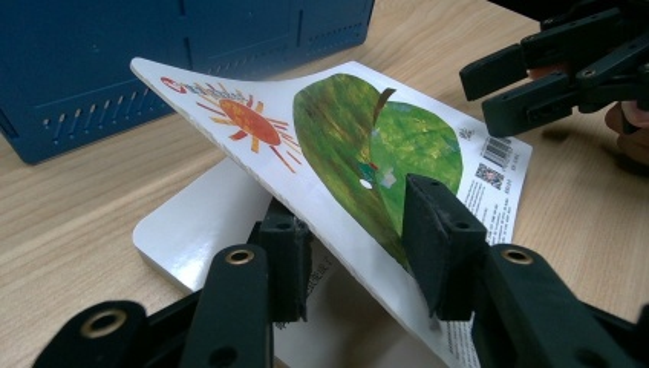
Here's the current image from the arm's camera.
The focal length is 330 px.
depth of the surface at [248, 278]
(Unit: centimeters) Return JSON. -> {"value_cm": 6.2}
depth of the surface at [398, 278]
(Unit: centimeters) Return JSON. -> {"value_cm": 9.2}
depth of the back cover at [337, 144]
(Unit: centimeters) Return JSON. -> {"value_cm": 14.3}
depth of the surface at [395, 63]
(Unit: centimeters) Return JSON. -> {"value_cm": 27.9}
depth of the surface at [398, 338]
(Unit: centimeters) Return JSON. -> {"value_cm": 10.0}
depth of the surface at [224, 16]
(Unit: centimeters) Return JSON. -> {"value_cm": 17.7}
